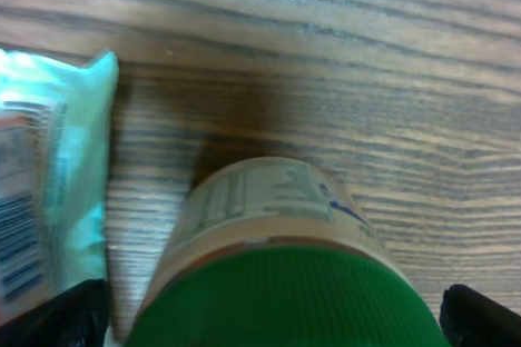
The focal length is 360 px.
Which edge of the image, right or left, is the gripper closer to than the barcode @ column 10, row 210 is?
right
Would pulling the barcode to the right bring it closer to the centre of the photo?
yes
